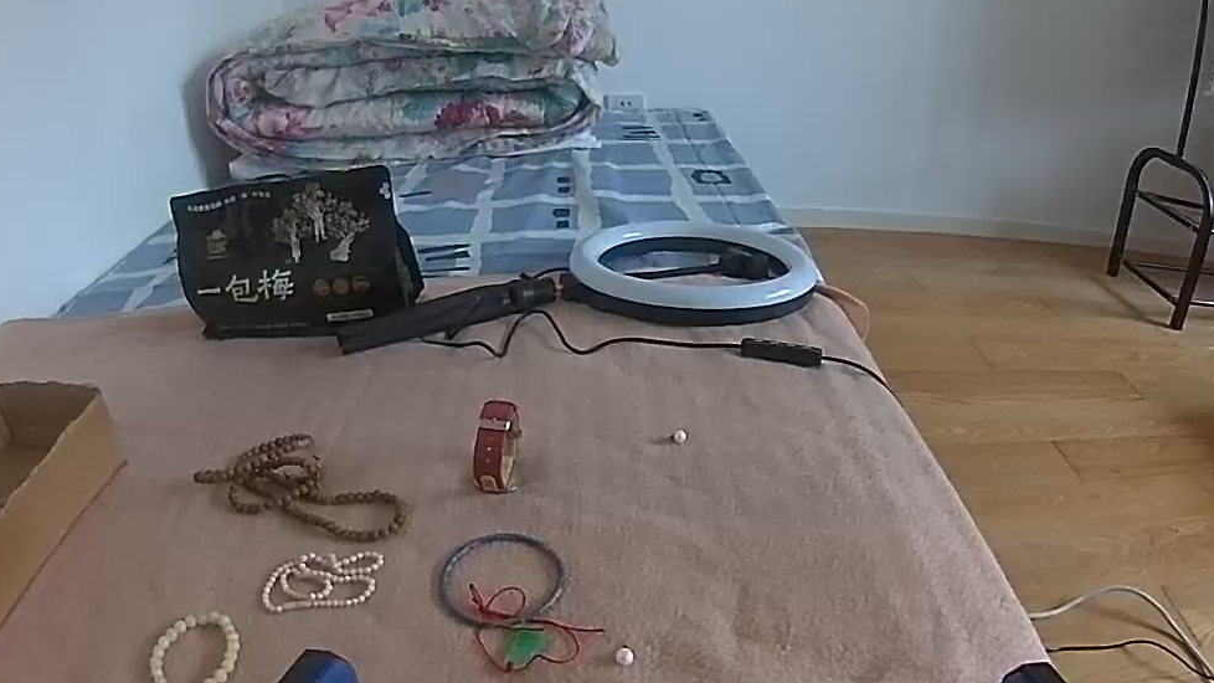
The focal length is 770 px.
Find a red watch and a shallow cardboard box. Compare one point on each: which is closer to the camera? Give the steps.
Red watch: pixel (493, 465), depth ~ 45.7 cm
Shallow cardboard box: pixel (11, 504), depth ~ 35.6 cm
Comparison: 35.6 < 45.7
Closer: shallow cardboard box
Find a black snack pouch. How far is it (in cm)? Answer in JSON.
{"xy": [279, 252], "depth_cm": 62.5}
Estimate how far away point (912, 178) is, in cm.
185.2
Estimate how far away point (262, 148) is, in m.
1.167
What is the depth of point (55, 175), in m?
0.754
